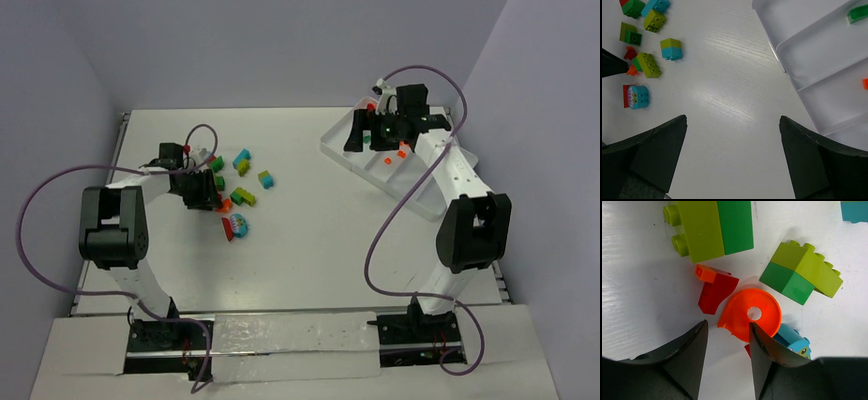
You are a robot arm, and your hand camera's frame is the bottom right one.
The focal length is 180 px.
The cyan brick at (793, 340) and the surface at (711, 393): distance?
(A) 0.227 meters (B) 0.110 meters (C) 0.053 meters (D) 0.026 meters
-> B
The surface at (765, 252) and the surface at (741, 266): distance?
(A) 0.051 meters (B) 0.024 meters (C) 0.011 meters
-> B
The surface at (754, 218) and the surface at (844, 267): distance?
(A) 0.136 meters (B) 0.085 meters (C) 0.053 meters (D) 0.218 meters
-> A
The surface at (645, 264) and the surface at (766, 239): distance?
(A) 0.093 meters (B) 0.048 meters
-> A
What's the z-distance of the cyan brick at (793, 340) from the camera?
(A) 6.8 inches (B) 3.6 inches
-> A
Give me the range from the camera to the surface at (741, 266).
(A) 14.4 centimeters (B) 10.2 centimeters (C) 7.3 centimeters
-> A
